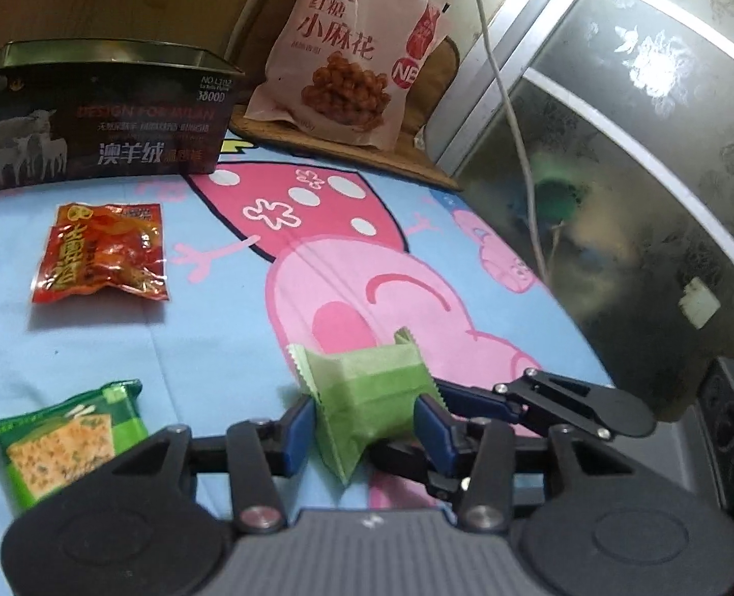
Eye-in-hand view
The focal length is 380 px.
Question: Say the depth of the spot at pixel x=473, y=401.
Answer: 18.7cm

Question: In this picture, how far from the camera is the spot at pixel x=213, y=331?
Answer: 17.3cm

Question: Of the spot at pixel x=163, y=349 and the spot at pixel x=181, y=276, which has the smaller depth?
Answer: the spot at pixel x=163, y=349

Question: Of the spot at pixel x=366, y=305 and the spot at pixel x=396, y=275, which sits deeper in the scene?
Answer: the spot at pixel x=396, y=275

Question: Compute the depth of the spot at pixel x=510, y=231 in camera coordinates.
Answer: 62.6cm

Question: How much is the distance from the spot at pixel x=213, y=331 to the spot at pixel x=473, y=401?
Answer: 13.6cm

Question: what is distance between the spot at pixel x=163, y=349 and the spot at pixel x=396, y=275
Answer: 18.1cm

